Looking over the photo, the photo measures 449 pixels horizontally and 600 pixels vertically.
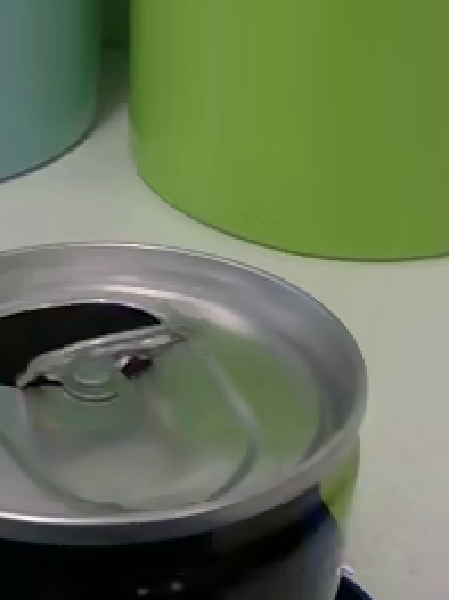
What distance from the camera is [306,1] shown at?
24.4 cm

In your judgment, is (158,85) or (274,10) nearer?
(274,10)

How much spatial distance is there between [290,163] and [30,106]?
9.3 cm

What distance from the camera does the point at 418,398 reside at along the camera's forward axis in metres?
0.246

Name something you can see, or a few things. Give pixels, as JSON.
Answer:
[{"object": "aluminum can", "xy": [90, 557]}]

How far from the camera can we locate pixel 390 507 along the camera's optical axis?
0.214 metres

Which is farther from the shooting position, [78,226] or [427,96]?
[78,226]

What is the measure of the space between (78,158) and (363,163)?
0.366 ft

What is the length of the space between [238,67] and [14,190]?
94 mm

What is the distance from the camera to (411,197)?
0.921 feet

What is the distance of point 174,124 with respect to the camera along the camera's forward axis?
29.0 centimetres

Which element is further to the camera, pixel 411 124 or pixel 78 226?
pixel 78 226

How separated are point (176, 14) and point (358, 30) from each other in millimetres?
56

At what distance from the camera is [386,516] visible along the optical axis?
21.2 centimetres

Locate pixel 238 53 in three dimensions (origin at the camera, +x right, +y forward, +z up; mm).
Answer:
(4, 260, 71)

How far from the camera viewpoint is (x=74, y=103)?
321mm

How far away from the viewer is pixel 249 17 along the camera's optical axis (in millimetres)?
253

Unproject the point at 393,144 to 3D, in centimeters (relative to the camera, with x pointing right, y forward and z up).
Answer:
(4.8, 26.8, 4.5)
